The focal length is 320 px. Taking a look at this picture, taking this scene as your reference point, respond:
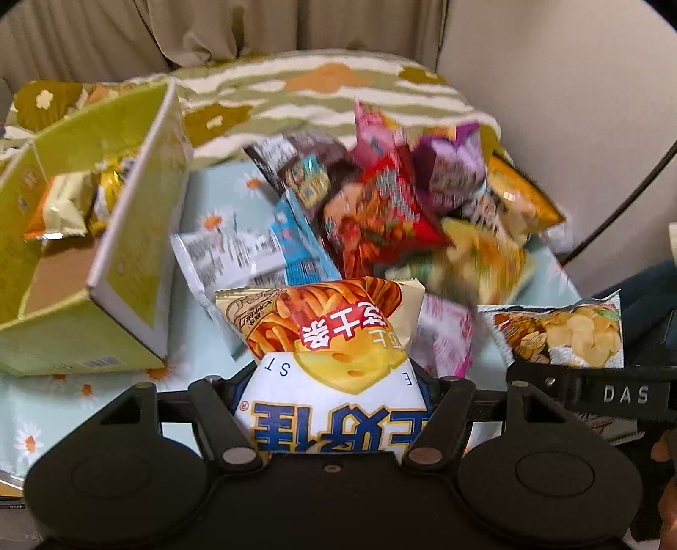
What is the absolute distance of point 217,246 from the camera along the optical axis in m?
0.23

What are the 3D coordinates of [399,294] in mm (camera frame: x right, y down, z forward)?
(31, 1, 147)

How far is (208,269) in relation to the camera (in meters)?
0.23

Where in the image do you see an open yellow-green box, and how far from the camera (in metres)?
[127,254], 0.173 metres

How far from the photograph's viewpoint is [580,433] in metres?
0.05

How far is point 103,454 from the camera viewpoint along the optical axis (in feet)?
0.16

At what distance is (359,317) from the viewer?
125mm

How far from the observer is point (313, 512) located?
4.5 cm

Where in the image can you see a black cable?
[630, 199]

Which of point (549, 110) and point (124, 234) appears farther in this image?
point (549, 110)

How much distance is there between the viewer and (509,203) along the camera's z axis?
0.852 feet

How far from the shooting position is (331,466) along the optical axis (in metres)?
0.06

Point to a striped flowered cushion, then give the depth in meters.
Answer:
[317,89], 0.804 meters

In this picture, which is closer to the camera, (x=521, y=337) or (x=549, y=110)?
(x=521, y=337)

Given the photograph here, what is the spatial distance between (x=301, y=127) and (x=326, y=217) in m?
0.56

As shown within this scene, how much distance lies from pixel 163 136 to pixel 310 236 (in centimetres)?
16.8

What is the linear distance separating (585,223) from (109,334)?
1004 millimetres

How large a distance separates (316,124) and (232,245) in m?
0.65

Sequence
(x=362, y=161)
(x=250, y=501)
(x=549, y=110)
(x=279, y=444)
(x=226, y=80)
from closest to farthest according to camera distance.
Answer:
(x=250, y=501), (x=279, y=444), (x=362, y=161), (x=549, y=110), (x=226, y=80)

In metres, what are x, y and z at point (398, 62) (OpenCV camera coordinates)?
(0.259, -0.908, 0.983)

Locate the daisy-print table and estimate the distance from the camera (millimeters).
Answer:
(106, 389), 227 millimeters
